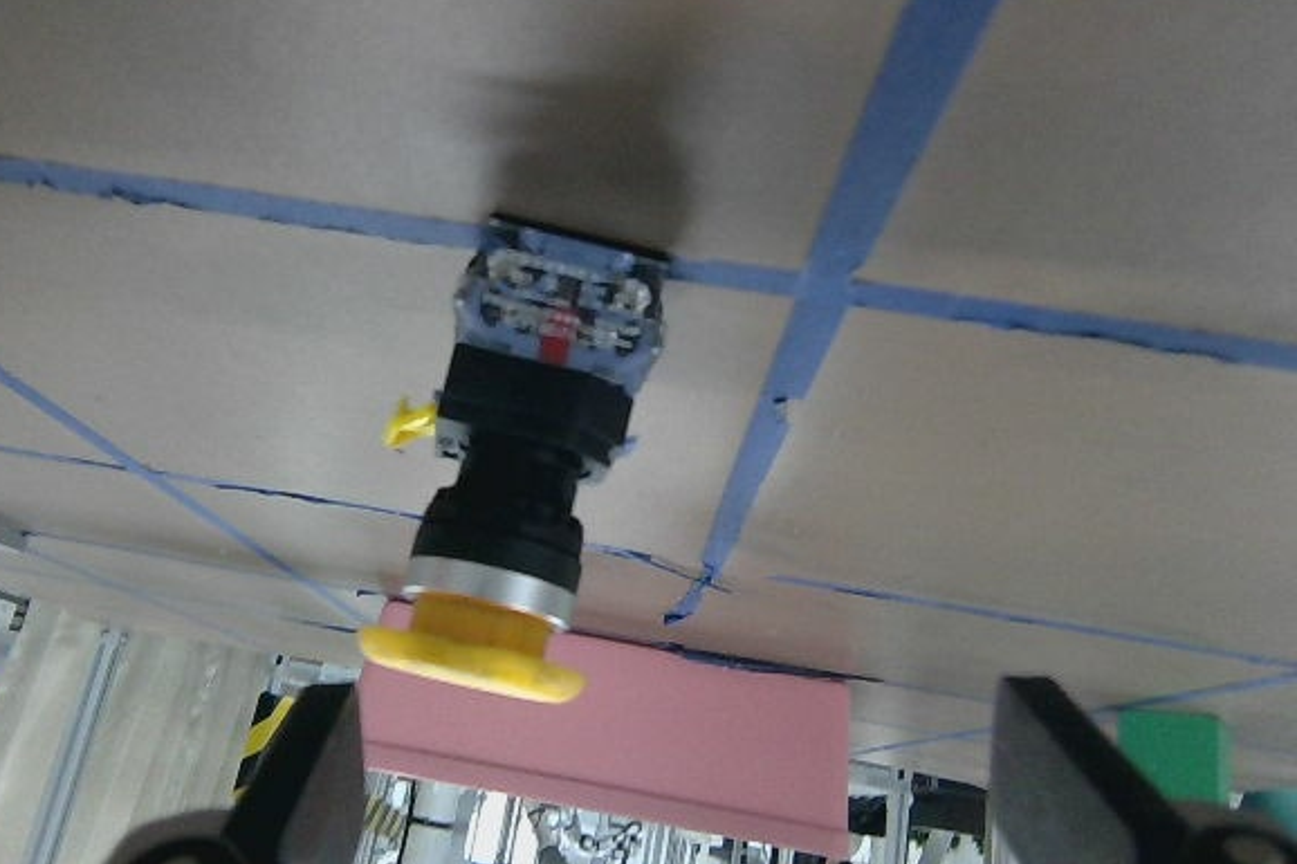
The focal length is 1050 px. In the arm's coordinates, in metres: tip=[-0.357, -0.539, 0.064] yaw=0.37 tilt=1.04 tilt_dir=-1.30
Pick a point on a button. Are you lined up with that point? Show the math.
Button: at (526, 492)
Where the gripper would land if it went straight down: (736, 261)
Gap right in the image ≈ -0.029 m
Gap up in the image ≈ -0.005 m
Image right, in the arm's axes = (cos(yaw), sin(yaw)) = (cos(0.37), sin(0.37)) = (0.932, 0.362)
Image up, in the arm's axes = (-sin(yaw), cos(yaw)) = (-0.362, 0.932)
Move = gap right · image right + gap up · image up = -0.029 · (0.932, 0.362) + (-0.005) · (-0.362, 0.932) = (-0.025, -0.015) m
Goal = tip + move = (-0.357, -0.539) + (-0.025, -0.015) = (-0.382, -0.554) m
Length of the move = √((-0.025)² + (-0.015)²) = 0.029 m
Lined up (within 0.02 m)? 0.029 ≥ 0.02, so no
